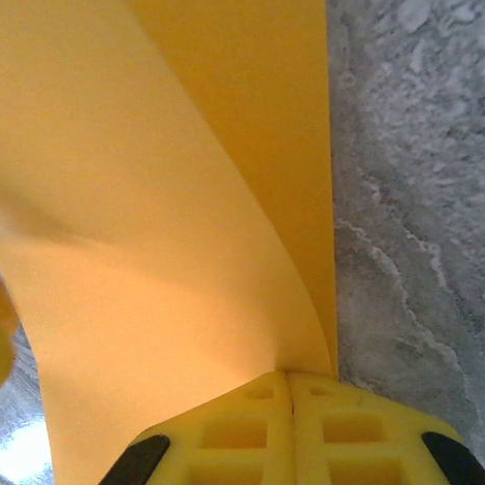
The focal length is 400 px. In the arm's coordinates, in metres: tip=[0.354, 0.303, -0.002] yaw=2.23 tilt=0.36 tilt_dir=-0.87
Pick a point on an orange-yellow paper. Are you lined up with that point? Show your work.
Orange-yellow paper: pixel (160, 234)
Spot straight below the gripper: (297, 390)
Gap right in the picture: about -0.028 m
Gap up in the picture: about 0.037 m
Picture right, in the arm's axes = (cos(yaw), sin(yaw)) = (cos(2.23), sin(2.23)) = (-0.612, 0.790)
Picture up, in the arm's axes = (-sin(yaw), cos(yaw)) = (-0.790, -0.612)
Move = gap right * picture right + gap up * picture up = -0.028 * (-0.612, 0.790) + 0.037 * (-0.790, -0.612) = (-0.012, -0.045) m
Target = tip + move = (0.354, 0.303) + (-0.012, -0.045) = (0.342, 0.258) m
Length of the move = sqrt((-0.012)^2 + (-0.045)^2) = 0.047 m
Lined up (within 0.02 m)? 0.047 >= 0.02, so no
